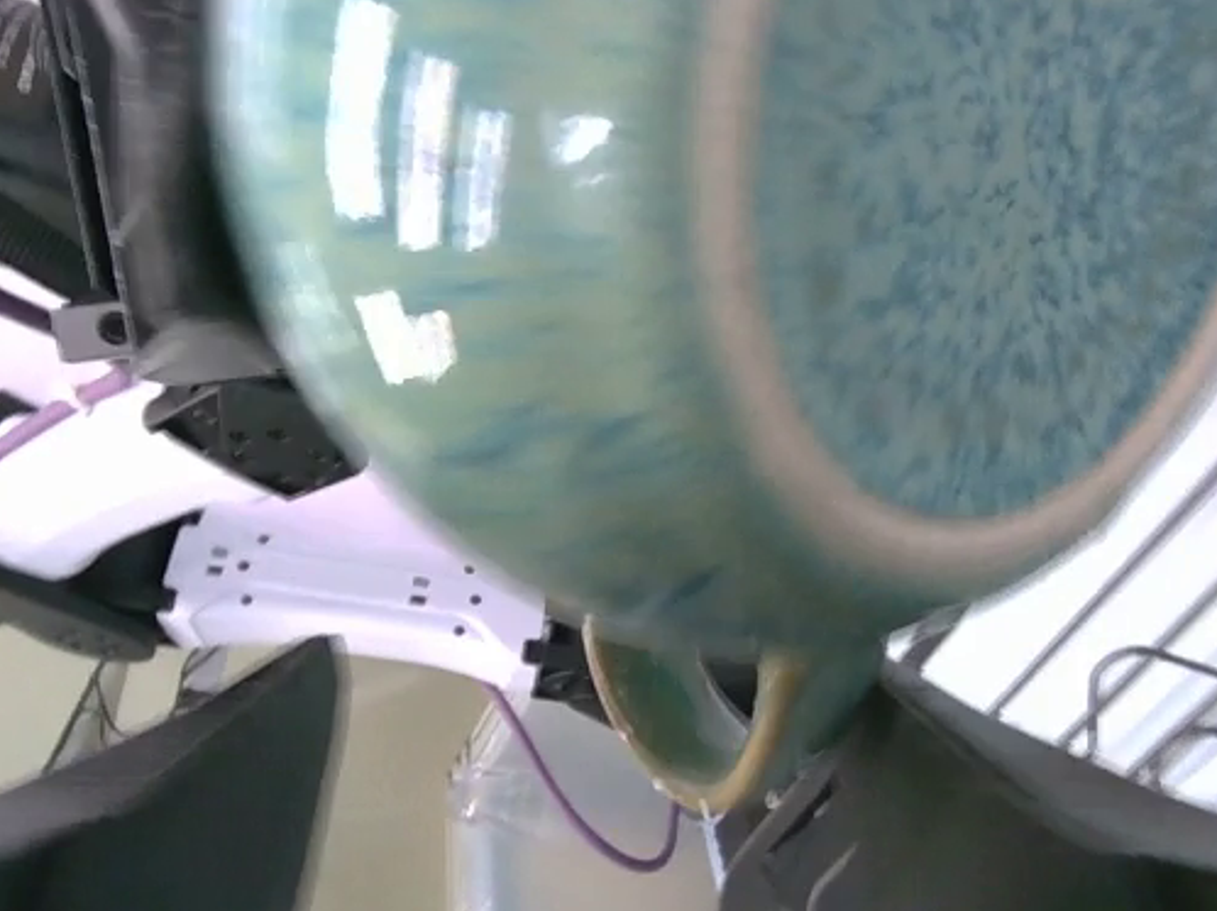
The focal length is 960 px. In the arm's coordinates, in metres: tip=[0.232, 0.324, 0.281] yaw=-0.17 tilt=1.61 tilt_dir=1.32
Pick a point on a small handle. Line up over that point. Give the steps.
Small handle: pixel (707, 726)
Going straight down, the gripper lands at: (633, 664)
Offset right in the image ≈ 0.003 m
Offset up in the image ≈ -0.011 m
Image right, in the arm's axes = (cos(yaw), sin(yaw)) = (cos(-0.17), sin(-0.17)) = (0.986, -0.169)
Image up, in the arm's axes = (-sin(yaw), cos(yaw)) = (0.169, 0.986)
Move = offset right · image right + offset up · image up = 0.003 · (0.986, -0.169) + (-0.011) · (0.169, 0.986) = (0.001, -0.011) m
Target = tip + move = (0.232, 0.324) + (0.001, -0.011) = (0.233, 0.313) m
Length of the move = √(0.001² + (-0.011)²) = 0.011 m
Lined up before moving (within 0.02 m)? 0.011 < 0.02, so yes
